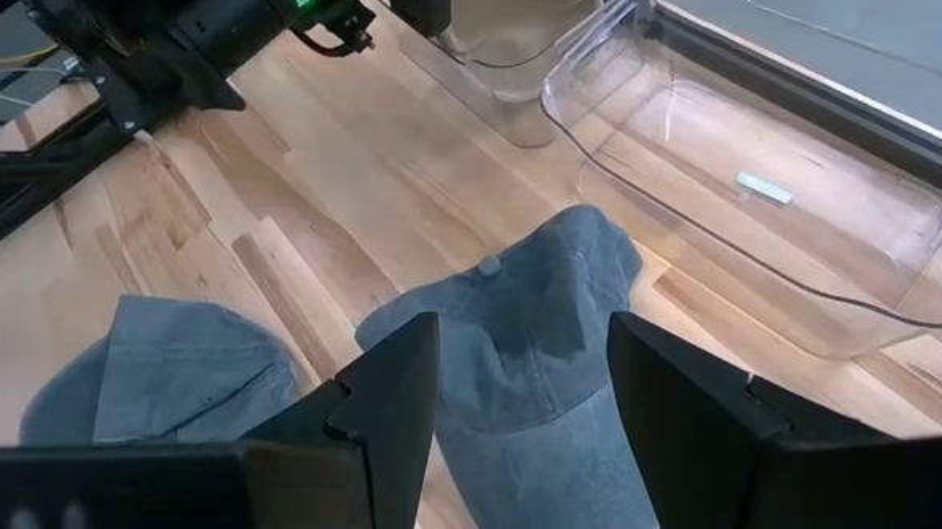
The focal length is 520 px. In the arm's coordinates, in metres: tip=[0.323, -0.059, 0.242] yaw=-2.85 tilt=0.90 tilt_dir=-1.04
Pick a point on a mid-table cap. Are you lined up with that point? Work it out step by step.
Mid-table cap: pixel (539, 306)
Going straight down, the gripper lands at: (613, 457)
Gap right in the image ≈ -0.037 m
Gap up in the image ≈ 0.098 m
Image right, in the arm's axes = (cos(yaw), sin(yaw)) = (cos(-2.85), sin(-2.85)) = (-0.958, -0.287)
Image up, in the arm's axes = (-sin(yaw), cos(yaw)) = (0.287, -0.958)
Move = gap right × image right + gap up × image up = -0.037 × (-0.958, -0.287) + 0.098 × (0.287, -0.958) = (0.064, -0.083) m
Target = tip + move = (0.323, -0.059) + (0.064, -0.083) = (0.387, -0.142) m
Length of the move = √(0.064² + (-0.083)²) = 0.105 m
Lined up (within 0.02 m)? 0.105 ≥ 0.02, so no
